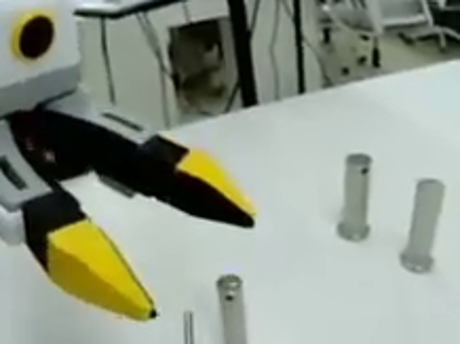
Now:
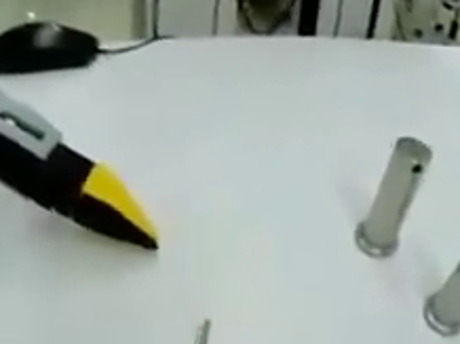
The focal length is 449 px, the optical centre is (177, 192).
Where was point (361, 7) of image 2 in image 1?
[290, 66]
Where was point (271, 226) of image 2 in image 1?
[277, 243]
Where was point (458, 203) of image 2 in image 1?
[404, 191]
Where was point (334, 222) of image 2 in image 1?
[318, 228]
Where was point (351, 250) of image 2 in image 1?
[336, 241]
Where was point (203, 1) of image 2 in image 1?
[143, 95]
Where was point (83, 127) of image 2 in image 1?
[114, 214]
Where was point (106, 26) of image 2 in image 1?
hidden
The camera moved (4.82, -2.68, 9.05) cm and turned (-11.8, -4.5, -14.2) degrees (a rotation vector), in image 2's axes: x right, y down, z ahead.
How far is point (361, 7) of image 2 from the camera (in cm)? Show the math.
Match in image 1: (290, 66)
Lens distortion: too large to triangulate
Depth by eye ≈ 175.8 cm
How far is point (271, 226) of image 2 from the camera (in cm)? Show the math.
Match in image 1: (277, 243)
Lens distortion: small
Corrected for the turn = (277, 243) rotated by (11.8, 4.5, 14.2) degrees = (309, 179)
Disparity in y = 179 - 226 = -47 px
Pixels from centre = 179 - 192 = -13 px
Depth = (focal length × move down - pixels from centre × move ahead) / disparity = (449 × (-2.68) - (-13) × 9.05) / (-47) = (-1203.32 - (-117.65)) / (-47) = -1085.67 / (-47) = 23.1 cm
